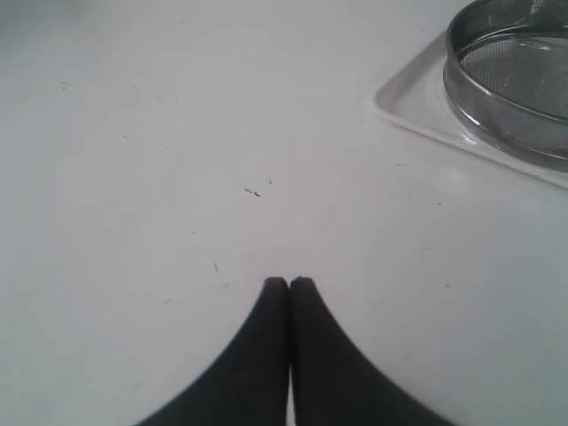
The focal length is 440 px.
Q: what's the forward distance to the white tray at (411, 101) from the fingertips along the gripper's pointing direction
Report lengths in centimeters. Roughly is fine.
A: 29 cm
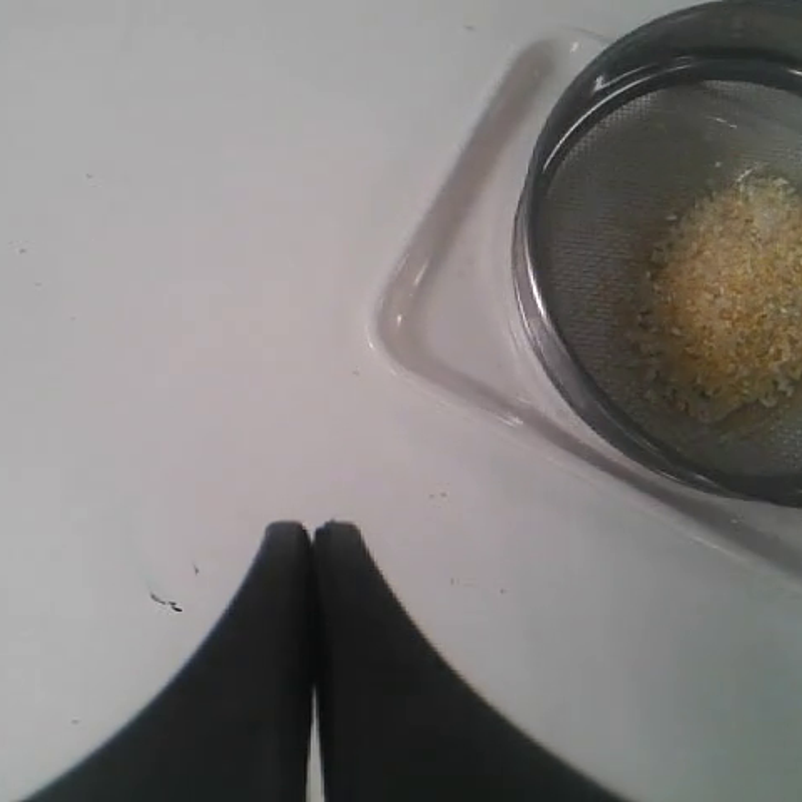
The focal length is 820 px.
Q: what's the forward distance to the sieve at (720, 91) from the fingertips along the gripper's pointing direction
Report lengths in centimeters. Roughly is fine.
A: 30 cm
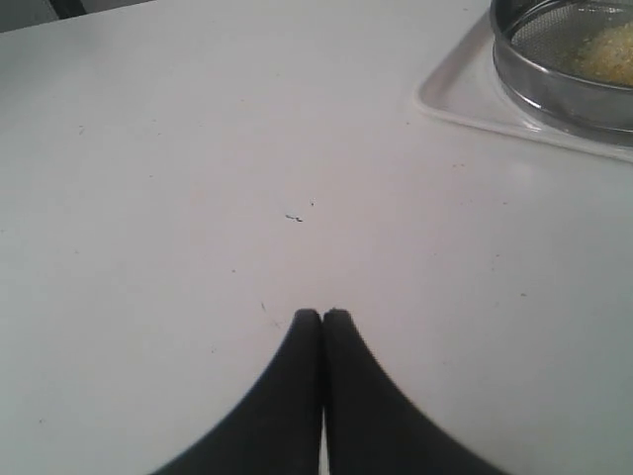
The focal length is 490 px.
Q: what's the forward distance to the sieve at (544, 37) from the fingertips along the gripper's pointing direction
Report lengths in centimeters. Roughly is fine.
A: 32 cm
